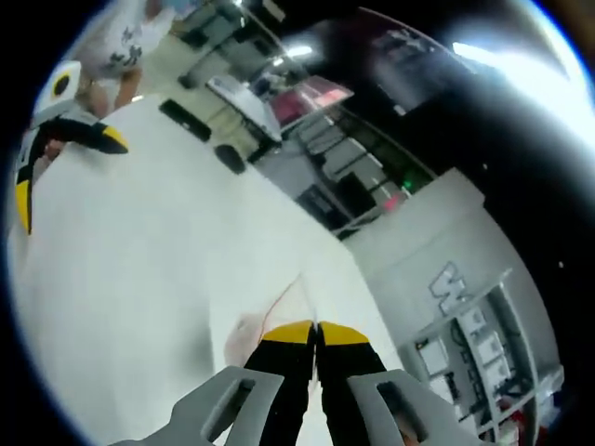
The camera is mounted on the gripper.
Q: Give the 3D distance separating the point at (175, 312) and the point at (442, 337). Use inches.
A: approx. 109.4 in
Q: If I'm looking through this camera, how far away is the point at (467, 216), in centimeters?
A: approx. 211.3 cm
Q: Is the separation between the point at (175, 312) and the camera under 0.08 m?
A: nope
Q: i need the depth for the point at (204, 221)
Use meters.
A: approx. 0.285 m
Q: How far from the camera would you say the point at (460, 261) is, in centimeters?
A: approx. 208.3 cm
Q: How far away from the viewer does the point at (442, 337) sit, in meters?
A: approx. 1.827 m
